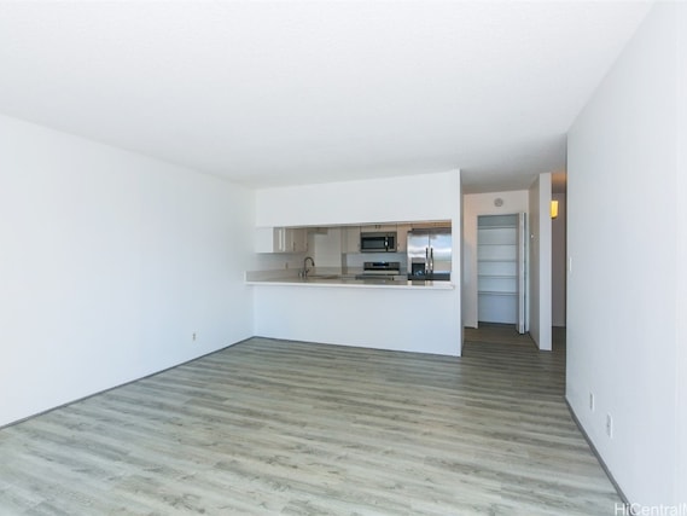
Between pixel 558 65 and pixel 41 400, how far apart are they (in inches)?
174

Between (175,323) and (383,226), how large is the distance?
450cm

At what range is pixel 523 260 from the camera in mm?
6007

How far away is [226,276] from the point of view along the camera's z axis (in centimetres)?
506

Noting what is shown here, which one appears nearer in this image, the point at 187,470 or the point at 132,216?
the point at 187,470

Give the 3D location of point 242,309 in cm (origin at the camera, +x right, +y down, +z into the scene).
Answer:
(-156, 79, 544)

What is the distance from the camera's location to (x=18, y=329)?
271cm

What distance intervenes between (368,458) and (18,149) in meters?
3.48

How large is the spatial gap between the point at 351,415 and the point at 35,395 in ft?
8.52

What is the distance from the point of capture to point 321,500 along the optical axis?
6.33 feet

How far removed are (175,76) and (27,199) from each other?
5.83ft

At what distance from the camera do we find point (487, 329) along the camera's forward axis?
639 centimetres

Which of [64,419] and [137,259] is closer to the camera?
[64,419]

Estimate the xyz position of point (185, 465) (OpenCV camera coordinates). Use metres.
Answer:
(-1.00, 1.31, 2.23)

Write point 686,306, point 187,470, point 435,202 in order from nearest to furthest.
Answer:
point 686,306 < point 187,470 < point 435,202

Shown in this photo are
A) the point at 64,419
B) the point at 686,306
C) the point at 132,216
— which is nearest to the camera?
the point at 686,306

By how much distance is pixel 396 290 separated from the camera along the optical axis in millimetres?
4993

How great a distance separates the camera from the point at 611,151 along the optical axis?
2.11m

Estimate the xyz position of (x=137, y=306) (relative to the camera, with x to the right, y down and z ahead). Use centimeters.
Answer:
(-218, 51, 369)

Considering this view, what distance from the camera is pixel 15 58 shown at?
6.15ft

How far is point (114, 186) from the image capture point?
135 inches

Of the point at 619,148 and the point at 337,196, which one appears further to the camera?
the point at 337,196

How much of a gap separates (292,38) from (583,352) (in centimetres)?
280
